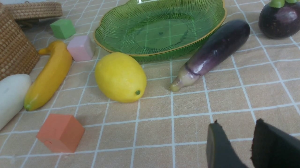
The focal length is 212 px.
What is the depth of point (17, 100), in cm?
33.0
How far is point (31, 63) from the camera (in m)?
0.439
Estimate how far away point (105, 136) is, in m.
0.278
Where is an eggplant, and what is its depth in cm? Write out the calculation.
Location: (218, 50)
Opposite edges: (172, 89), (246, 22)
Size in the image = sqrt((246 - 172)^2 + (89 - 22)^2) = 100 px
Actual size: about 15.5 cm
Distance from the camera = focal length * actual size / size in the image = 212 * 15.5 / 100 = 32.9 cm
